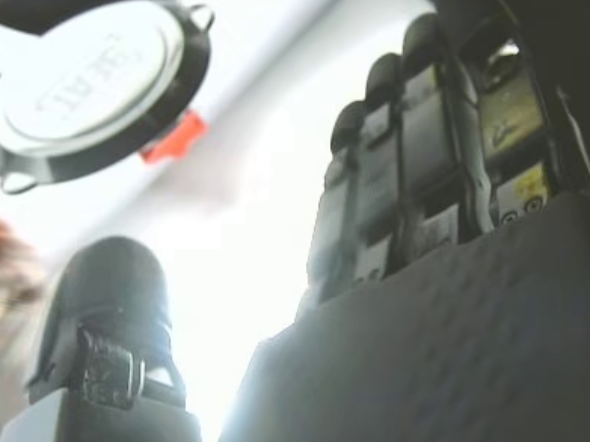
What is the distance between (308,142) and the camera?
527 millimetres

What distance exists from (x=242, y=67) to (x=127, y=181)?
0.159 m

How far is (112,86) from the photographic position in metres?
0.368

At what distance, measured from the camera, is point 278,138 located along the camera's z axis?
53.1cm

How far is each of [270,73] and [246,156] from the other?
92 mm

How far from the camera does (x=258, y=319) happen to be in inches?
21.20

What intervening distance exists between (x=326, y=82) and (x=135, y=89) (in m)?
0.205

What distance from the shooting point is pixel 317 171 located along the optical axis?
1.719 feet

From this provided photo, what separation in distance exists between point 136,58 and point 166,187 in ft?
0.681

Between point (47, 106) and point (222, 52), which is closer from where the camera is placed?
point (47, 106)

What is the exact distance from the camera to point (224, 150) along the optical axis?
0.539m

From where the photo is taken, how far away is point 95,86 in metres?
0.355

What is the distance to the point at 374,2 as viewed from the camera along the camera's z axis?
0.499 meters

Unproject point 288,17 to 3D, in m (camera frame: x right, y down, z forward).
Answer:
(-0.006, -0.192, 0.463)

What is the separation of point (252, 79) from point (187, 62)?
0.138 metres

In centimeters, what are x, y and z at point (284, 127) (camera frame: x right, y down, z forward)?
(-1.1, -10.0, 53.0)

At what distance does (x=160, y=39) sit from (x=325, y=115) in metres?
0.206

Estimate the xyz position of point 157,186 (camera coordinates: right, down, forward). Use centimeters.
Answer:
(-14.5, -3.8, 55.1)

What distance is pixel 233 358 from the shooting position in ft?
1.786
